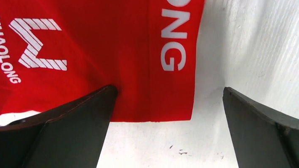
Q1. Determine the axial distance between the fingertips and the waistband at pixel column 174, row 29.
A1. about 1.8 cm

